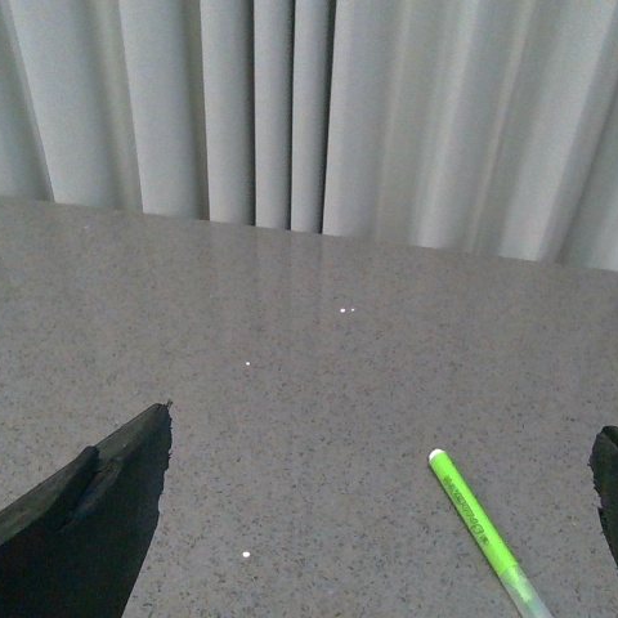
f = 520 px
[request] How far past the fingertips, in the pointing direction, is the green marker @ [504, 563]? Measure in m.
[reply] The green marker @ [504, 563] is 0.118 m ahead.
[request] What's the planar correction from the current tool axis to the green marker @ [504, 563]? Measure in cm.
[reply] You'd move 9.6 cm to the right and 21.8 cm down.
